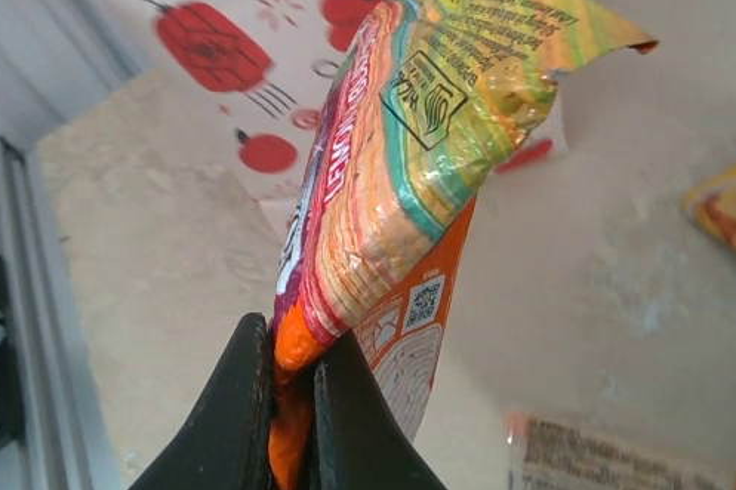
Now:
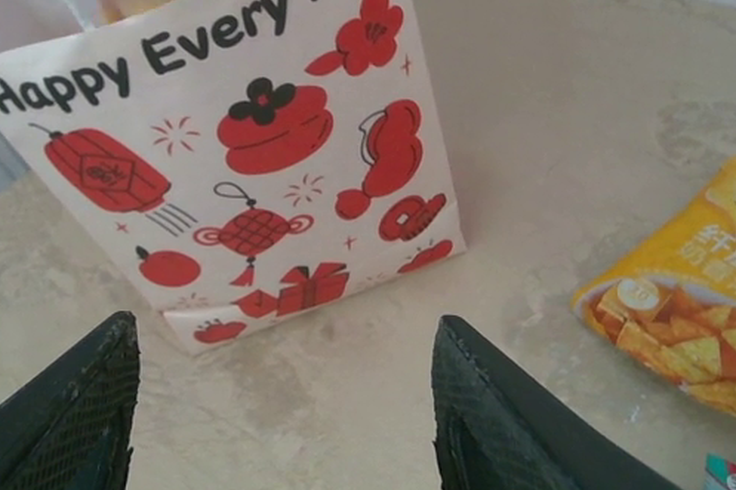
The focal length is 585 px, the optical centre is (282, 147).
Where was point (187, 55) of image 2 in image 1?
out of view
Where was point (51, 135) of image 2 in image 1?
[160, 9]
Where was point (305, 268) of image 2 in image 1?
hidden
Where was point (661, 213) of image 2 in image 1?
out of view
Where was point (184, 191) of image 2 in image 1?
[285, 70]
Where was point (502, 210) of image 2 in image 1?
[609, 113]
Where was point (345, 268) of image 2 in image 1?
hidden
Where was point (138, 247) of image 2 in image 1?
[238, 131]
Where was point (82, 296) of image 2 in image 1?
[179, 193]
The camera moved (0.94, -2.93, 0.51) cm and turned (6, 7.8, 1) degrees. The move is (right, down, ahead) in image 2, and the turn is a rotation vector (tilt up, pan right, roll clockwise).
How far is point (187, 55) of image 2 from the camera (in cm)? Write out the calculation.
In image 1: out of view, so can't triangulate
Depth ≈ 23.5 cm
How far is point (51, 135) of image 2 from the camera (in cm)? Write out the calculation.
In image 1: (160, 9)
Lens distortion: small
Without the rotation = (160, 9) rotated by (-6, -7.8, -1) degrees = (75, 71)
Shift in y = 71 - 135 = -64 px
Pixels from centre = 71 - 147 = -76 px
Depth = (focal length × move down - pixels from centre × move ahead) / shift = (585 × (-2.93) - (-76) × 0.51) / (-64) = (-1714.05 - (-38.76)) / (-64) = -1675.29 / (-64) = 26.2 cm
